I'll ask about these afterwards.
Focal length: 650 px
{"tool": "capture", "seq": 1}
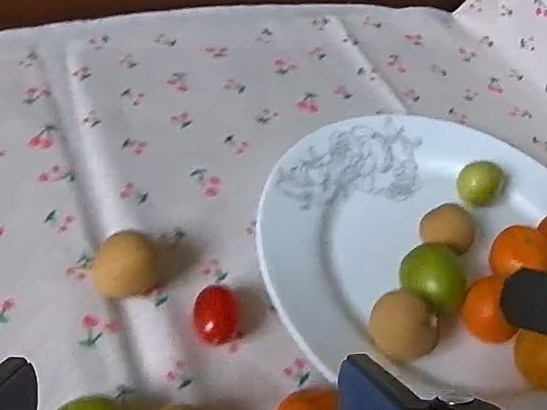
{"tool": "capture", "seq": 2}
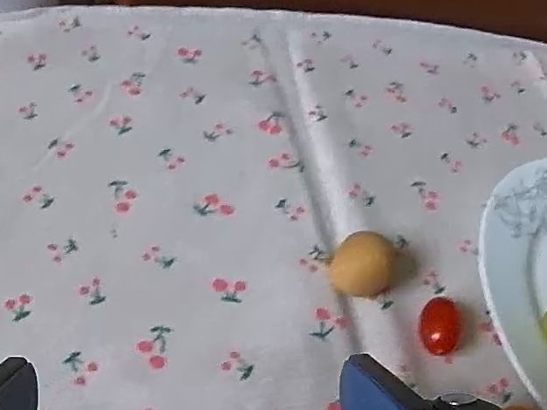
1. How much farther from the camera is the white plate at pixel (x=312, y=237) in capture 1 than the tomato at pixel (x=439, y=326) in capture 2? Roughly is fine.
42 mm
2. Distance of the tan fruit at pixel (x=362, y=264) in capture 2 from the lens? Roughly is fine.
about 258 mm
